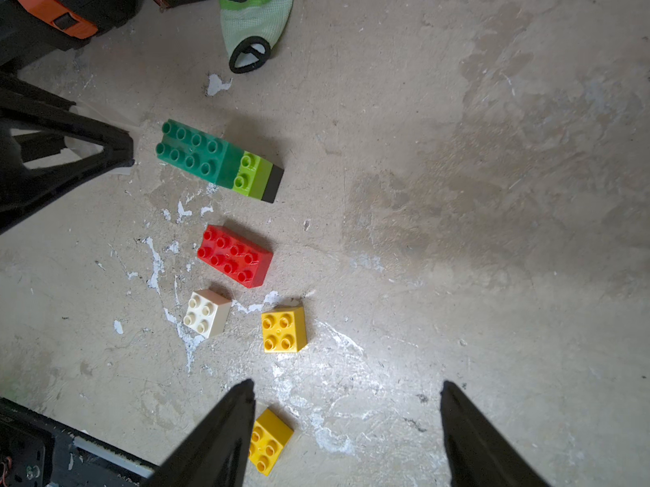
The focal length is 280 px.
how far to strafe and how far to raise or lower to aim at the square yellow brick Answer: Left by 5.9 centimeters and down by 15.2 centimeters.
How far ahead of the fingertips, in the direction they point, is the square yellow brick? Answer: About 7.7 centimeters.
